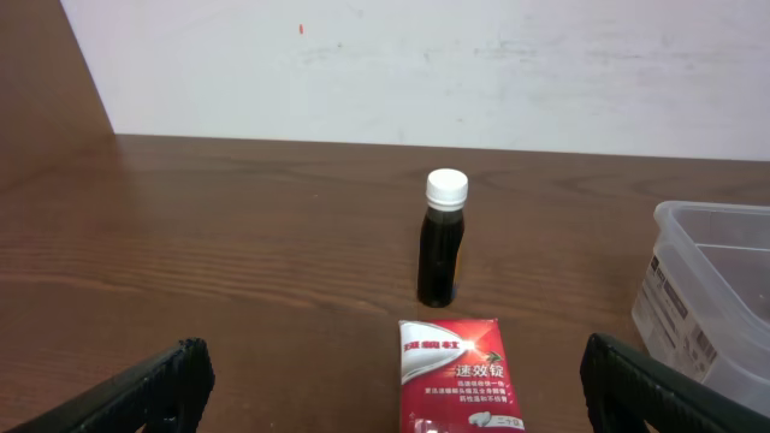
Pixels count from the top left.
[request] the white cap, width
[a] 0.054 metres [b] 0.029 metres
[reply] [b]
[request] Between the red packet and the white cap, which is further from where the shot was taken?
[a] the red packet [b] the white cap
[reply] [b]
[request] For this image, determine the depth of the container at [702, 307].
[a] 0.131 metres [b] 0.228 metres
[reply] [b]
